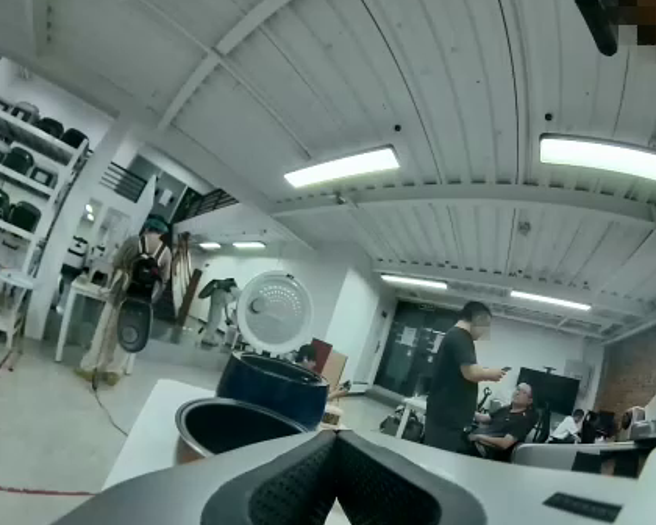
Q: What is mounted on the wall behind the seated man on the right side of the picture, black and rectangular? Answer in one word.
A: Screen
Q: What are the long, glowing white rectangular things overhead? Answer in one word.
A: Lights
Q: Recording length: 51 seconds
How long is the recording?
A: The recording is 51 seconds long.
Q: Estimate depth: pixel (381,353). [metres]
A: 4.89
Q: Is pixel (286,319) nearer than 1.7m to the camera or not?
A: yep
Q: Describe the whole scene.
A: This is a wide-angle view of a large indoor workspace with a white ribbed ceiling and long bright lights. Dark round containers sit on a white table in front of the gripper, with a round white perforated object just behind them. Several people are around the room, including one standing in dark clothes and one sitting nearby, and there are shelves of equipment on the left.
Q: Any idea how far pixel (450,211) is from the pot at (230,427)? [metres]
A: 2.93
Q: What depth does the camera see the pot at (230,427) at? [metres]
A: 0.35
